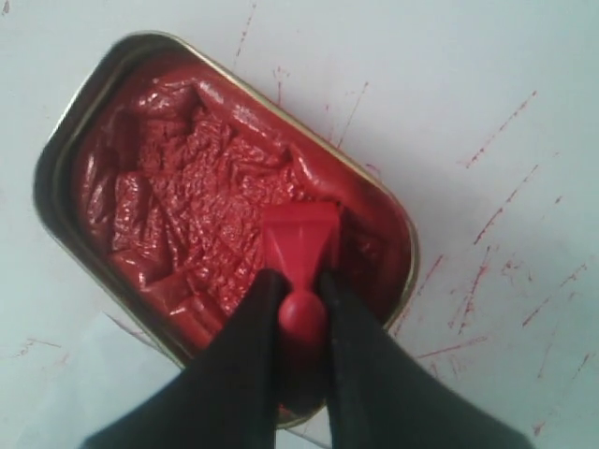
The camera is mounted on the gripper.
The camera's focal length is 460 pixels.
which is nearer, point (126, 94) or the red stamp seen at (299, 246)
Options: point (126, 94) | the red stamp seen at (299, 246)
Answer: the red stamp seen at (299, 246)
Compute the depth of the paste seen at (187, 196) in camera coordinates.
Options: 0.575 m | 0.310 m | 0.167 m
Answer: 0.167 m
Length of the straight line joining the paste seen at (187, 196) and the red stamp seen at (299, 246)?
Options: 0.070 m | 0.040 m | 0.121 m
Answer: 0.070 m
